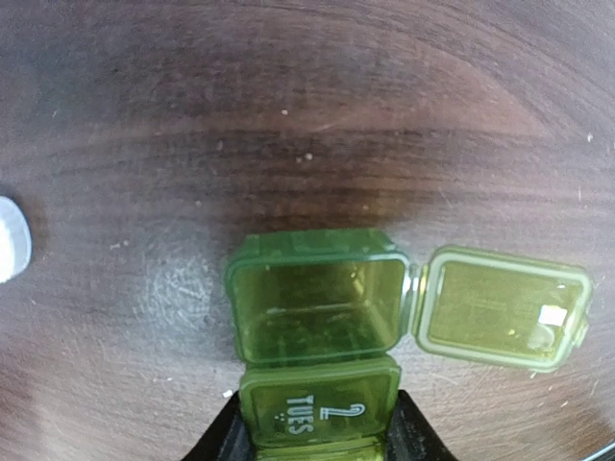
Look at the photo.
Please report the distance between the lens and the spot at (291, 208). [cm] roughly 9.5 cm
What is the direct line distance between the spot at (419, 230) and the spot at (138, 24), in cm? roughly 11.1 cm
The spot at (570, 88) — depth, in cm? roughly 9.0 cm
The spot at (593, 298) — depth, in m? roughly 0.123 m
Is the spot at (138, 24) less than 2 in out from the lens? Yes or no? no
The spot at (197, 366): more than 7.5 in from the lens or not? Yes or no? no
